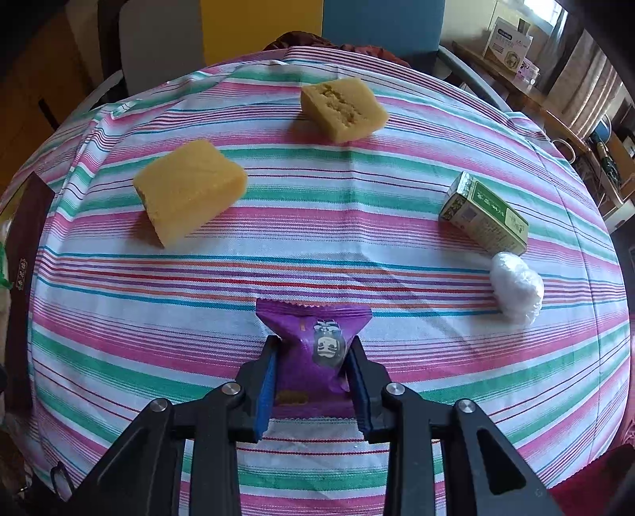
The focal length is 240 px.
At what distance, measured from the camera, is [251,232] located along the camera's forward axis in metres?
0.15

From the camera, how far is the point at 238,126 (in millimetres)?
193

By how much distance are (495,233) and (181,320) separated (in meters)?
0.22

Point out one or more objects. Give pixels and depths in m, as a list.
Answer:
- purple snack packet [313,345]: 0.097 m
- green box [486,216]: 0.135 m
- white wrapped ball [516,287]: 0.108 m

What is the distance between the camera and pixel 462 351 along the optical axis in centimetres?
12.8

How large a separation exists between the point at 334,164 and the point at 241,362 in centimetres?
15.7

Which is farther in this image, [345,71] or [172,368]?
[345,71]

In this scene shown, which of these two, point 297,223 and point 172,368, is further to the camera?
point 297,223

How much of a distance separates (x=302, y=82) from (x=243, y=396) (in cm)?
30.2

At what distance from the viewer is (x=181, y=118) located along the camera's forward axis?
19.8 centimetres

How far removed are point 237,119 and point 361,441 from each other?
0.921ft

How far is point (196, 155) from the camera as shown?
134 mm

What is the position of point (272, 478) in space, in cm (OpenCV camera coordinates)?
(-2.1, 10.8, 9.7)

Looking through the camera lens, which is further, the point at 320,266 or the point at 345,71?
the point at 345,71

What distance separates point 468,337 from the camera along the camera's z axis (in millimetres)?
131

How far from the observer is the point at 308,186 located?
0.552ft

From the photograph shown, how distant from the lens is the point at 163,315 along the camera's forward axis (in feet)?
0.42

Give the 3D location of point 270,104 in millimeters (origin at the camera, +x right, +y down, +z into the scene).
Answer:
(-44, -182, 207)
